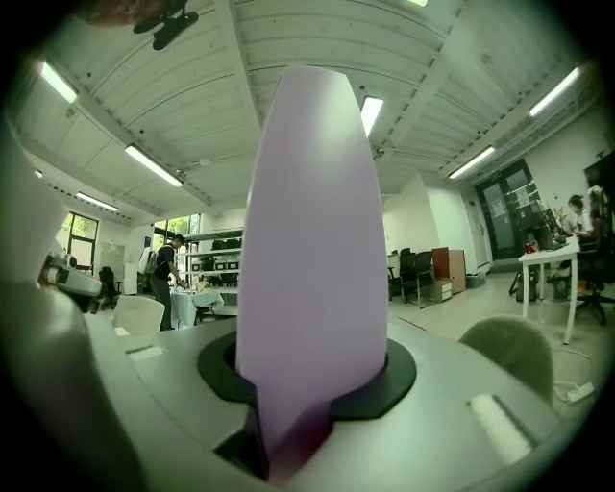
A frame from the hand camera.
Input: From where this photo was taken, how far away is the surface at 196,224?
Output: 700 centimetres
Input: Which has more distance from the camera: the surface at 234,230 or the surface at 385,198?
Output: the surface at 385,198
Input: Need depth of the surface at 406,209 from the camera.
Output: 328 centimetres
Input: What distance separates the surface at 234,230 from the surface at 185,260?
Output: 628 centimetres
